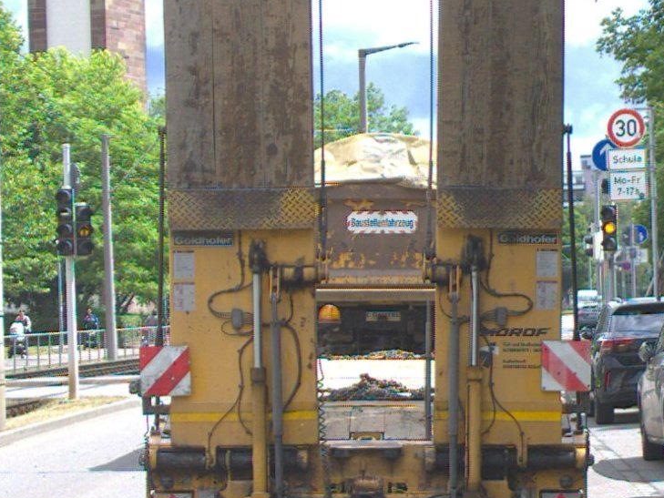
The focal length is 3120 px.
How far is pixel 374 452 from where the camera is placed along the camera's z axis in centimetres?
1764

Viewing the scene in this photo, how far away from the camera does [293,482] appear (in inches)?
685

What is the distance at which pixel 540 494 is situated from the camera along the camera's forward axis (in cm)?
1752

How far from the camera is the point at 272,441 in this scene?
17.4m

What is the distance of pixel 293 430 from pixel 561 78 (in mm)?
2446

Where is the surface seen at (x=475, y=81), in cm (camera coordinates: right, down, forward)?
(80, -92, 1729)

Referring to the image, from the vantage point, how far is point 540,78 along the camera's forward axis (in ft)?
56.7

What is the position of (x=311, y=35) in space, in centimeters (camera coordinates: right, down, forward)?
(-11, -116, 1720)

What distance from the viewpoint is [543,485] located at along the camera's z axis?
17.5 meters

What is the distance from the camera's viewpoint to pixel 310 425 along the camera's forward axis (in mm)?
17356

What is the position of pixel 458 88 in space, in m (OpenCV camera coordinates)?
(0.70, -0.88, 17.22)

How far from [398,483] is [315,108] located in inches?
85.7

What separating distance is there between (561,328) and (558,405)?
430 millimetres

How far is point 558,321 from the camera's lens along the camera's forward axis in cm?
1735

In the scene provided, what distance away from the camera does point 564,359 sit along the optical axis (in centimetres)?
1710
